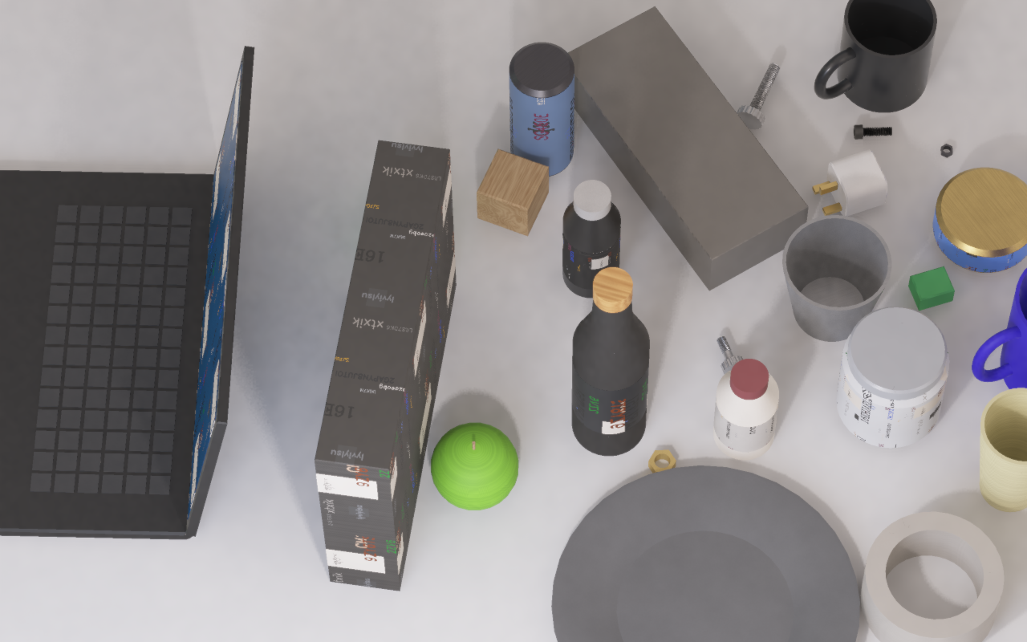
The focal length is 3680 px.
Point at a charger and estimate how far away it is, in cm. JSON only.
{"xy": [854, 184], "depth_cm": 302.2}
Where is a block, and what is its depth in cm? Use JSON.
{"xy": [513, 192], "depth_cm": 301.3}
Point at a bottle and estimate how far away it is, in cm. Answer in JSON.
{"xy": [590, 237], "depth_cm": 293.4}
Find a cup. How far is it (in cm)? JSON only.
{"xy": [834, 274], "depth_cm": 301.7}
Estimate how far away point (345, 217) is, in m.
3.055
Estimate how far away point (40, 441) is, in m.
2.945
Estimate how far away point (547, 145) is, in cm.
302.3
